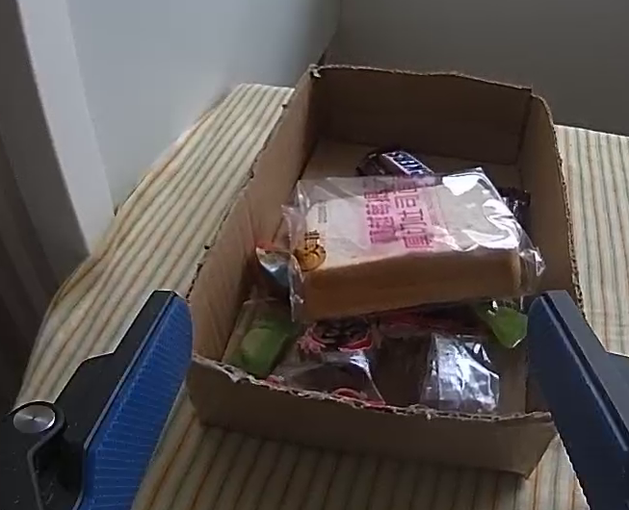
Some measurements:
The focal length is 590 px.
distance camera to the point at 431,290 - 271 millimetres
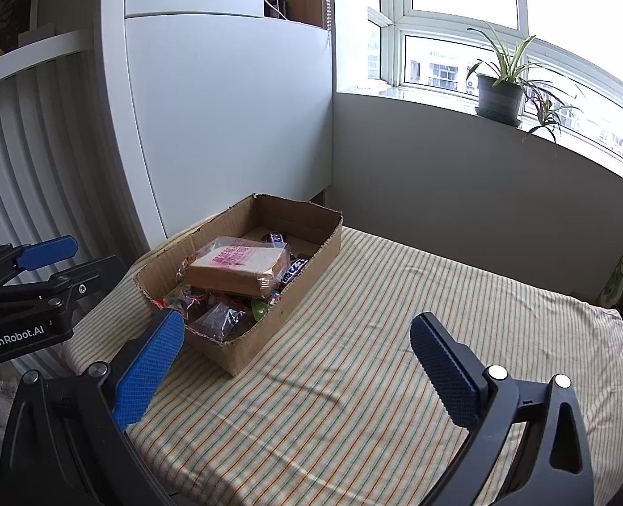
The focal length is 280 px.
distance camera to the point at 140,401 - 66 millimetres
